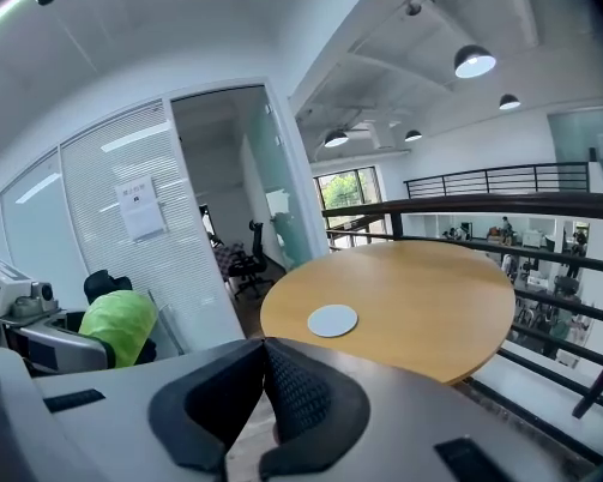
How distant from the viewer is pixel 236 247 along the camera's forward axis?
2.91 metres

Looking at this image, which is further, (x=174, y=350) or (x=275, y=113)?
(x=275, y=113)

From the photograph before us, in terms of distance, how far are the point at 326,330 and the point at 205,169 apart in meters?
4.43

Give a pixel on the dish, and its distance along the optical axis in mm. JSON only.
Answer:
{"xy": [335, 320], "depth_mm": 533}

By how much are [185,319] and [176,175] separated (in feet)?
4.03

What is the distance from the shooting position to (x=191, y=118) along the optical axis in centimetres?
265.4

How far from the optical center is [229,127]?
3.46 meters

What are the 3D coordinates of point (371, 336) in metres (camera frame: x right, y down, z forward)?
(0.190, 0.248, 0.439)

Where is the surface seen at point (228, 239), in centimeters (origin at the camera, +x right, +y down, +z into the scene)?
(-180.5, -5.2, 420.2)

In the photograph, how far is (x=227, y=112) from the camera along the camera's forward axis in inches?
117.00

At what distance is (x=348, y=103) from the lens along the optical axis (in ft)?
13.63

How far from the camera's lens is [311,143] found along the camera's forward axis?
4696mm

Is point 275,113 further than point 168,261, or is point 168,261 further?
point 275,113

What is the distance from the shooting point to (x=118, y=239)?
3.177 feet

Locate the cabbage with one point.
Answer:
[120, 320]

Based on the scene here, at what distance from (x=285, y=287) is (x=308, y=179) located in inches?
44.30

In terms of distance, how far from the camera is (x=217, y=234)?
13.294ft

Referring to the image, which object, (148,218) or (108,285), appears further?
(148,218)

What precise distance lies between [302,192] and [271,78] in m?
1.21
